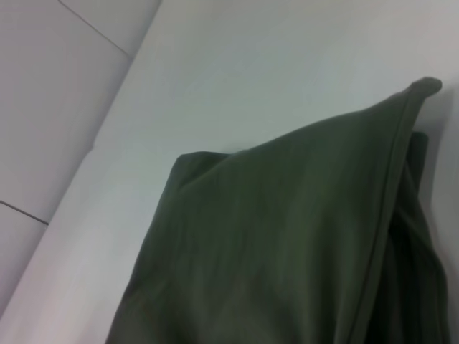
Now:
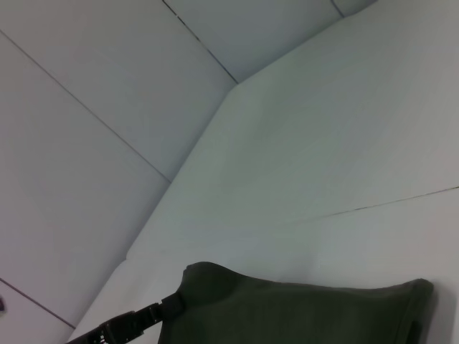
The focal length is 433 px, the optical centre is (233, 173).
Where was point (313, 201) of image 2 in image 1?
[300, 39]
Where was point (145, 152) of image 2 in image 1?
[99, 26]
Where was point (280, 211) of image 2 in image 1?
[261, 60]
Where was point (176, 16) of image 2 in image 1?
out of view
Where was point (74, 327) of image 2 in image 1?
[47, 224]
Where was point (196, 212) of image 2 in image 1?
[165, 84]
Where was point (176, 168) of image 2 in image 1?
[138, 45]
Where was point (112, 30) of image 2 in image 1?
out of view
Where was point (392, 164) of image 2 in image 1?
out of view
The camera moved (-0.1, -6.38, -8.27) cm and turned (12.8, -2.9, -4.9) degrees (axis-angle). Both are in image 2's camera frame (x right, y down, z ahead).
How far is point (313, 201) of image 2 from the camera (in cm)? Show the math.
In image 1: (300, 39)
Lens distortion: small
Without the rotation = (300, 39) rotated by (-12.8, 2.9, 4.9) degrees = (326, 146)
Disparity in y = 146 - 201 = -55 px
Pixels from centre = 146 - 173 = -27 px
Depth = (focal length * move down - pixels from centre * move ahead) / disparity = (433 * (-6.38) - (-27) * (-8.27)) / (-55) = (-2762.54 - 223.29) / (-55) = -2985.83 / (-55) = 54.3 cm
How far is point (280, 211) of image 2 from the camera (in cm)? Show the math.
In image 1: (261, 60)
Lens distortion: small
Without the rotation = (261, 60) rotated by (-12.8, 2.9, 4.9) degrees = (287, 162)
Disparity in y = 162 - 211 = -49 px
Pixels from centre = 162 - 173 = -11 px
Depth = (focal length * move down - pixels from centre * move ahead) / disparity = (433 * (-6.38) - (-11) * (-8.27)) / (-49) = (-2762.54 - 90.97) / (-49) = -2853.51 / (-49) = 58.2 cm
